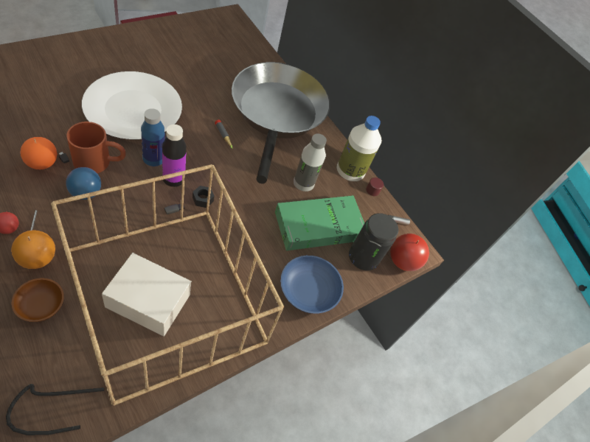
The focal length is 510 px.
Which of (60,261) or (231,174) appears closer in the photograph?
(60,261)

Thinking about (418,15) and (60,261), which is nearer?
(60,261)

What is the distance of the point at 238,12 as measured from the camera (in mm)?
1438

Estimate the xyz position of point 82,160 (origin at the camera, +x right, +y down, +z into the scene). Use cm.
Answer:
(-41.8, -11.8, 99.8)

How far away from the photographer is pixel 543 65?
95.4cm

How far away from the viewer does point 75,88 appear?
1.16m

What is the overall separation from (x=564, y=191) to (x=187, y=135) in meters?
1.78

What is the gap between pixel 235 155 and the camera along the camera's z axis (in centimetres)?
114.0

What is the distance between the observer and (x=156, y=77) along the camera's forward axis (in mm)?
1198

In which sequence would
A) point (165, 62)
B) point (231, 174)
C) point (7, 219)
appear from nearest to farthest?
point (7, 219)
point (231, 174)
point (165, 62)

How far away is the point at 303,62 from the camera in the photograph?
1617 mm

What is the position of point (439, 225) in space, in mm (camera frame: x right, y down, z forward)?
(383, 11, 1345)

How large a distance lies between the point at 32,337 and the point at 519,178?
0.99 meters

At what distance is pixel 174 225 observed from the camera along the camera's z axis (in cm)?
100.5

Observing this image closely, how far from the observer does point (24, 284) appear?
2.808 feet

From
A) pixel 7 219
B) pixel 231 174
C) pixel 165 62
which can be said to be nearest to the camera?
pixel 7 219

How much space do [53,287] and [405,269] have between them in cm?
65.9

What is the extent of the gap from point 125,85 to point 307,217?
540mm

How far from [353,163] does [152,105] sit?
1.578 ft

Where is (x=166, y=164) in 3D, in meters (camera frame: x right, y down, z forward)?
(-0.255, -0.112, 1.005)

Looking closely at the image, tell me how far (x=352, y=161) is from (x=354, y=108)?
41.2 centimetres

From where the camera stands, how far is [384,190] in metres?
1.17
